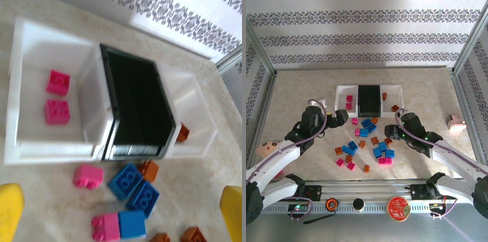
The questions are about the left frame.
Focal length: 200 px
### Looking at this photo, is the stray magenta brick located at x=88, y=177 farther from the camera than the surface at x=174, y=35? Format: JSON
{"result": false}

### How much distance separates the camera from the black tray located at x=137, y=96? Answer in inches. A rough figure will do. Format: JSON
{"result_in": 16}

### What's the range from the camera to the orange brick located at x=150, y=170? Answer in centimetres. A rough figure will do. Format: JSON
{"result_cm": 32}

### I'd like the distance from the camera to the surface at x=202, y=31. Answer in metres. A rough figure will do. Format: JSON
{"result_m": 0.65}

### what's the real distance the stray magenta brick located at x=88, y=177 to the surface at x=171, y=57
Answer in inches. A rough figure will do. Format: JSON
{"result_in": 19}

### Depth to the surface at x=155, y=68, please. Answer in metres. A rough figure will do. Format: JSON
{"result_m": 0.37}

